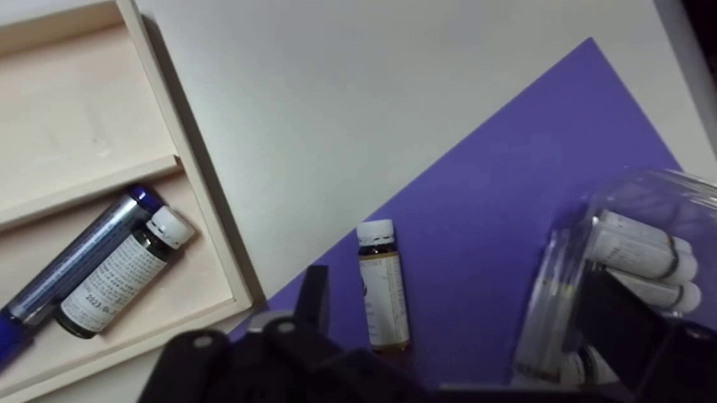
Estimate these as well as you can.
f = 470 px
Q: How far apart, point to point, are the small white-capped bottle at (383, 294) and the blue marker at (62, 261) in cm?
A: 17
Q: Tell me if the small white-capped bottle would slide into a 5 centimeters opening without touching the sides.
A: yes
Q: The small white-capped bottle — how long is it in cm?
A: 7
